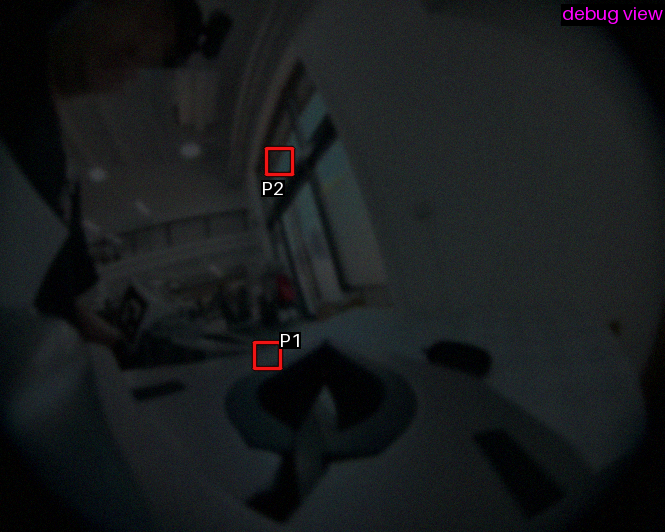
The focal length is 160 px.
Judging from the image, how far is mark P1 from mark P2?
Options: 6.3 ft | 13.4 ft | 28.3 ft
13.4 ft
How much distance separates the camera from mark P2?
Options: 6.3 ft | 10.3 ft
10.3 ft
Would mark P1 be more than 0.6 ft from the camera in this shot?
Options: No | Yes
No
